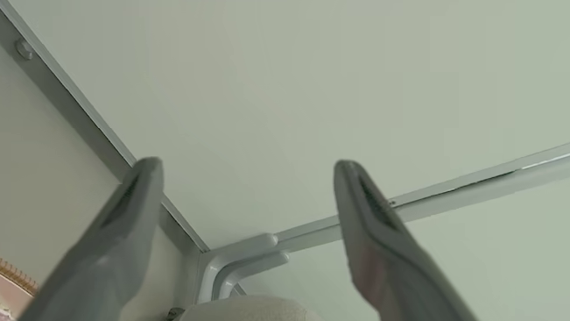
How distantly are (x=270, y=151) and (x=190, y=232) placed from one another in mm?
279

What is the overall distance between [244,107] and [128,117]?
0.215 m

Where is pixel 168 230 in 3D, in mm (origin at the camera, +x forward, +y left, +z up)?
(959, 270, -161)

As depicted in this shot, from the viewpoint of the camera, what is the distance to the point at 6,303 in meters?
0.414

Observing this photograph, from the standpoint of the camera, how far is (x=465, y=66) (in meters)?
0.731

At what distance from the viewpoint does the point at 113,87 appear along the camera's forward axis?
718mm

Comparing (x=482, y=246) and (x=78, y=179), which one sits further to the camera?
(x=482, y=246)

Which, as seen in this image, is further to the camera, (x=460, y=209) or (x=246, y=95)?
(x=460, y=209)

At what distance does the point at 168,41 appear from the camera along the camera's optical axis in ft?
2.229

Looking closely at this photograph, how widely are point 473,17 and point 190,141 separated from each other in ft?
1.667

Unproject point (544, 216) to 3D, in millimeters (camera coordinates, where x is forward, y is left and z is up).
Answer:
(945, -547, -118)

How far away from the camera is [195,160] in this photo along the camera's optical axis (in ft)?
2.675

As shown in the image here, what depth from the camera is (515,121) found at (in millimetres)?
798

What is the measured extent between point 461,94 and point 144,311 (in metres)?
0.705

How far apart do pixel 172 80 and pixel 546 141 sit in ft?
2.267

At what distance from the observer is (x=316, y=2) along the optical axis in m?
0.662

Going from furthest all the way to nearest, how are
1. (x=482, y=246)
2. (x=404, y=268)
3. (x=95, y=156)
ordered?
(x=482, y=246) → (x=95, y=156) → (x=404, y=268)

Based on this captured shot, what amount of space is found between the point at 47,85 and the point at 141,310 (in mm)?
467

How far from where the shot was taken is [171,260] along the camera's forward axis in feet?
3.100

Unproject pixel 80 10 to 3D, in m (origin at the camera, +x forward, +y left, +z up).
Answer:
(0.640, 0.320, 0.238)

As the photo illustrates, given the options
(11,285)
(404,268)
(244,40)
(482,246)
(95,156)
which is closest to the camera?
(404,268)

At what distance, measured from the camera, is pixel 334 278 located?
103.7 cm
